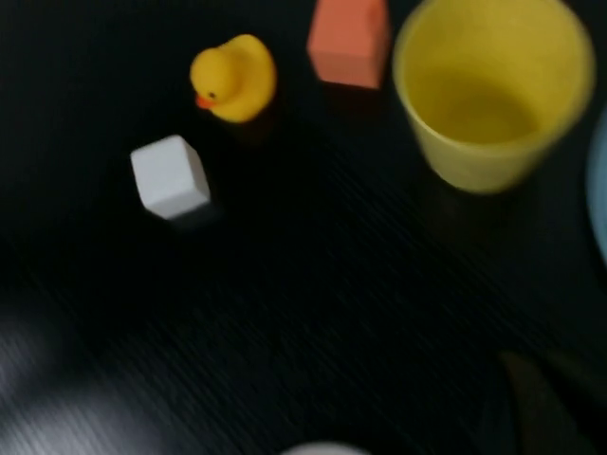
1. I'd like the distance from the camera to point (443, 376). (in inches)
It's 11.5 in away.
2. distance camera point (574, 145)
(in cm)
Its depth is about 31.1 cm.
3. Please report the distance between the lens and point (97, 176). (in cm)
Looks like 37.1 cm.
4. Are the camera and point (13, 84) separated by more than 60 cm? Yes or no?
no
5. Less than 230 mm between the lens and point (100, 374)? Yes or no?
no
